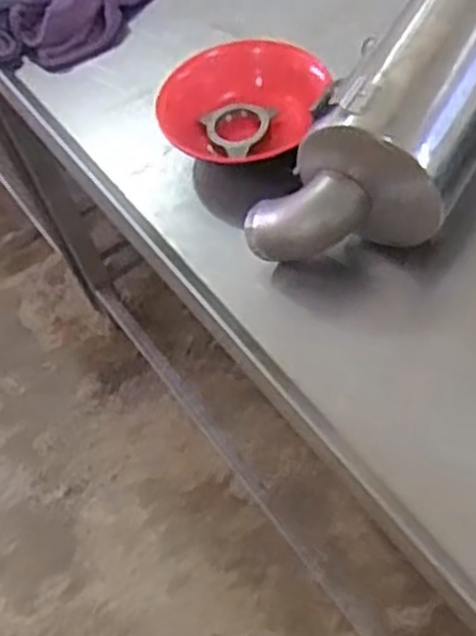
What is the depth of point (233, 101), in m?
0.817
